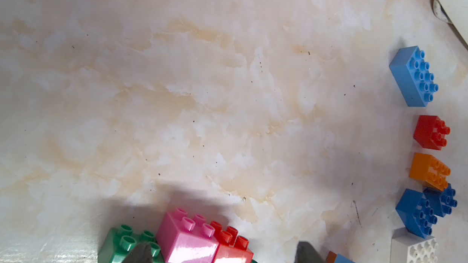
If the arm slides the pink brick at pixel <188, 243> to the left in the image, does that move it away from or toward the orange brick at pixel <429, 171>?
Away from

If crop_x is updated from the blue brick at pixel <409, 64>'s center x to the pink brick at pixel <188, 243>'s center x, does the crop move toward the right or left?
Left

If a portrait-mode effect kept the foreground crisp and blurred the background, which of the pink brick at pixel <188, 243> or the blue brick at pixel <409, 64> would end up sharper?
The pink brick

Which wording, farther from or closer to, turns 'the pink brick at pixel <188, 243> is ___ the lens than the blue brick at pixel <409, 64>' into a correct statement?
Closer to

